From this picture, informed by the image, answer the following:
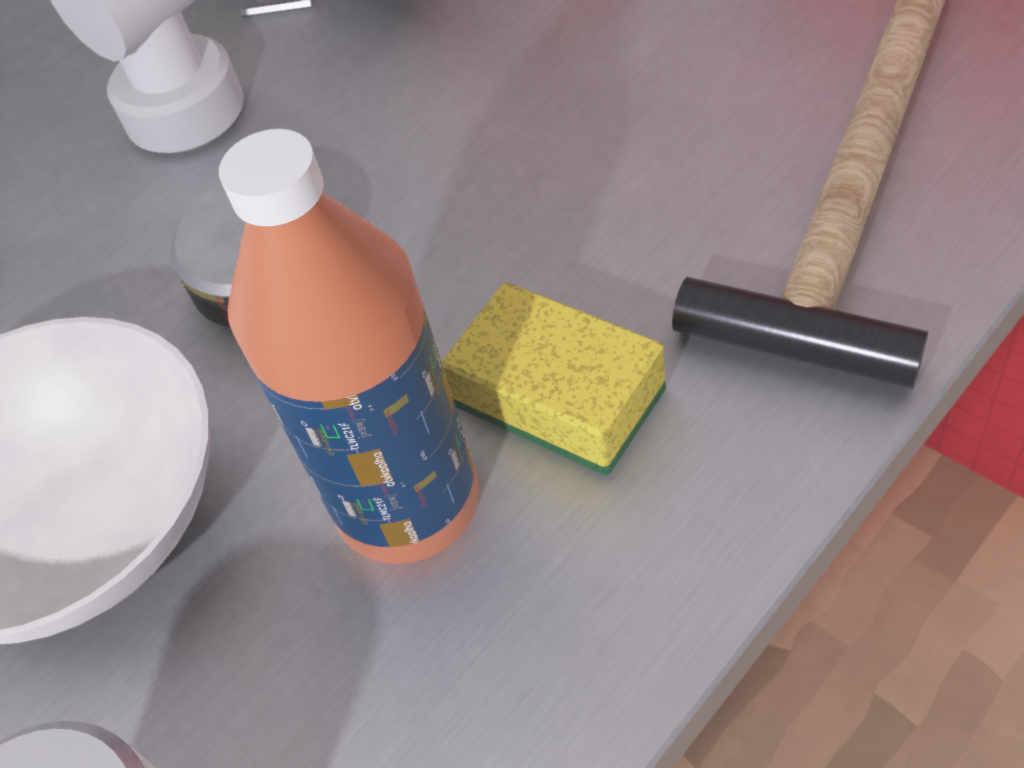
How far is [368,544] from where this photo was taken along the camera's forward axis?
50.2 cm

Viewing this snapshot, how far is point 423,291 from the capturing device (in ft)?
1.98

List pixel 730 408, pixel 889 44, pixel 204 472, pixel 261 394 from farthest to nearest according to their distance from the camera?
pixel 889 44, pixel 261 394, pixel 730 408, pixel 204 472

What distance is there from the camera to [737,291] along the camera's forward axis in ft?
1.78

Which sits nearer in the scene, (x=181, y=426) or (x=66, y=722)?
(x=66, y=722)

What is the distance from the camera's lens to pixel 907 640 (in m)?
1.23

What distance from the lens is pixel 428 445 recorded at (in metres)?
0.46

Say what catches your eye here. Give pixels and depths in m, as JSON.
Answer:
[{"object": "sponge", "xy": [556, 376], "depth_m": 0.517}, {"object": "hammer", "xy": [832, 240], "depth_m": 0.551}]

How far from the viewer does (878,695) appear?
120.3 centimetres

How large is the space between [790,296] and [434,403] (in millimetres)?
184

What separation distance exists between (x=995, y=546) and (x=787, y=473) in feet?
2.89

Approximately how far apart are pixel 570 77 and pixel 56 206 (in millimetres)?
306

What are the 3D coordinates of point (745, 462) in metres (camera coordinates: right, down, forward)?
(0.102, 0.034, 0.517)

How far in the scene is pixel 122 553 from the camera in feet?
1.74

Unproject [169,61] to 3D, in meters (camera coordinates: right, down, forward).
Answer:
(-0.192, -0.180, 0.663)

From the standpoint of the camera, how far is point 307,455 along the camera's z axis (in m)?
0.46

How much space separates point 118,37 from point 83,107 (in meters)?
0.13

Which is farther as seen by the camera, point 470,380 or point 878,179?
point 878,179
